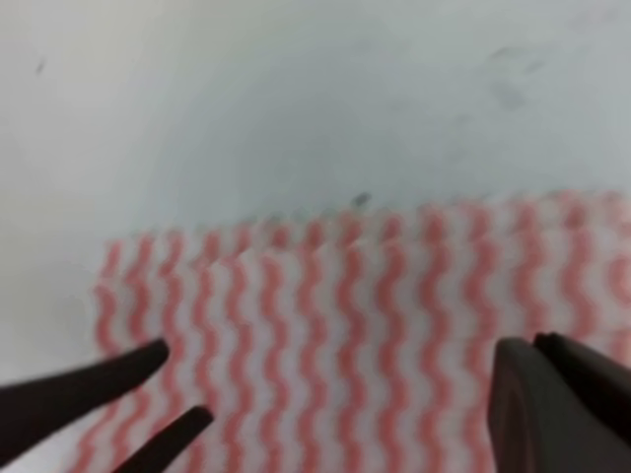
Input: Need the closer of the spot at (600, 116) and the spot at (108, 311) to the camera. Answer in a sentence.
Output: Looking at the spot at (600, 116) and the spot at (108, 311), the camera sits closer to the spot at (600, 116).
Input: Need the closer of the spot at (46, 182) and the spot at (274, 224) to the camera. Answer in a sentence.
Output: Looking at the spot at (46, 182) and the spot at (274, 224), the camera sits closer to the spot at (274, 224).
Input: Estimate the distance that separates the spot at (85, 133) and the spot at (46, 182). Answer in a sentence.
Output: From the spot at (85, 133) to the spot at (46, 182) it is 0.03m.
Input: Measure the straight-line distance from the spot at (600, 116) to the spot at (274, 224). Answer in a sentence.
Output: The actual distance between the spot at (600, 116) and the spot at (274, 224) is close to 0.12m.
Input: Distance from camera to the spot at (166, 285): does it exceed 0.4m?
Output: No
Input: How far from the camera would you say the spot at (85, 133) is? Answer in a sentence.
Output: The range from the camera to the spot at (85, 133) is 0.26m.
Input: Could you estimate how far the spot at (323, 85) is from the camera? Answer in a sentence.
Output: In camera coordinates, the spot at (323, 85) has a depth of 0.23m.
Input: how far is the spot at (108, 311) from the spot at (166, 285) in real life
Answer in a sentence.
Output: A string stretched from the spot at (166, 285) to the spot at (108, 311) would measure 0.03m.
